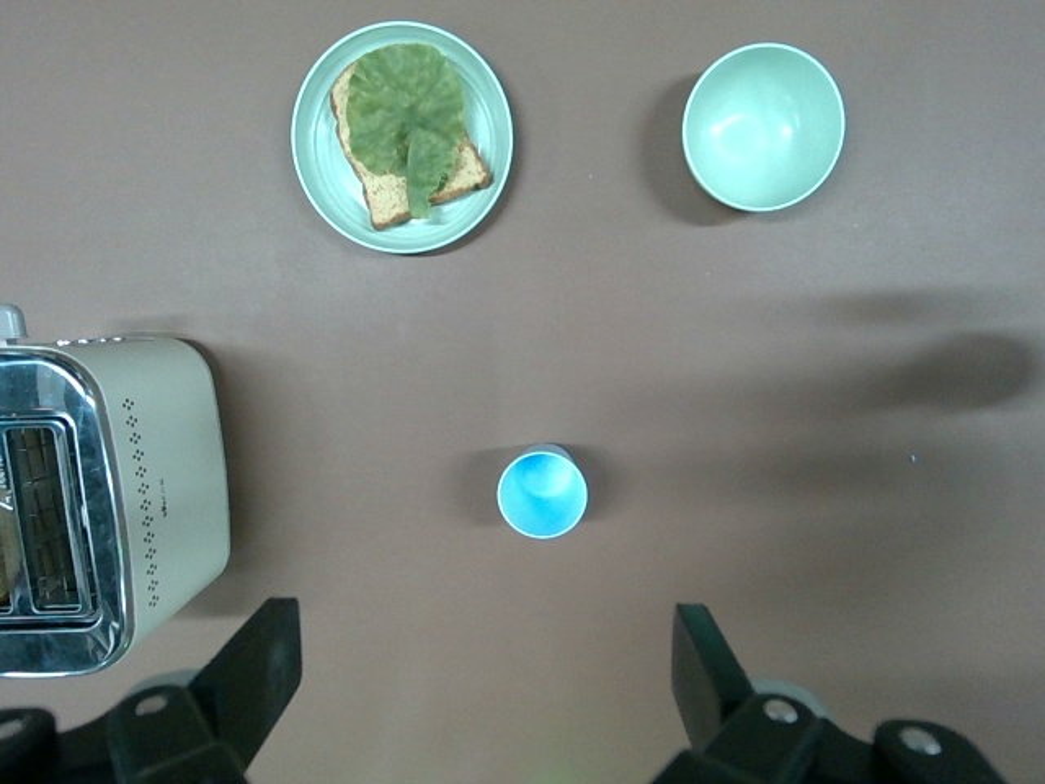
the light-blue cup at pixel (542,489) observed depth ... 61.6 cm
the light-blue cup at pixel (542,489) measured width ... 8.7 cm
